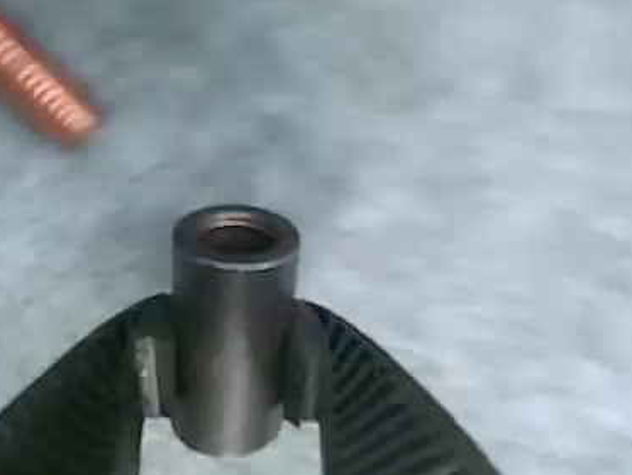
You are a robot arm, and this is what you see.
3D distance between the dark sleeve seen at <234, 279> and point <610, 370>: 2.8 inches
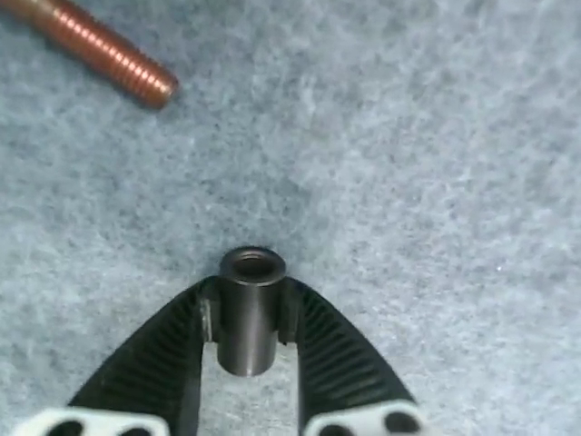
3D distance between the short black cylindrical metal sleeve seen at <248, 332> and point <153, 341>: 1.1 inches
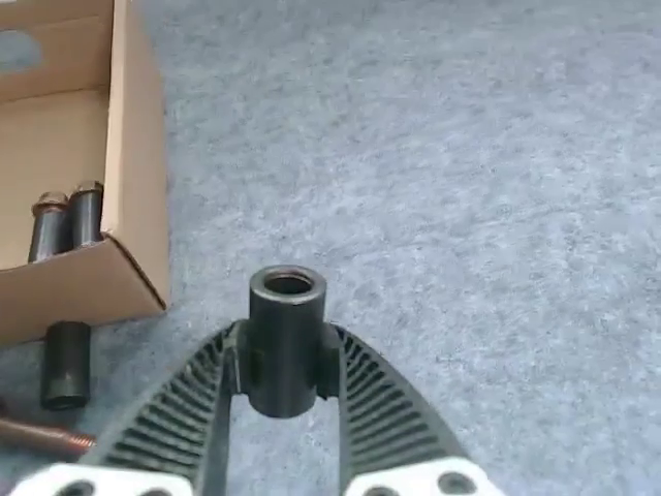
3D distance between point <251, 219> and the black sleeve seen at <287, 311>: 6.2 inches
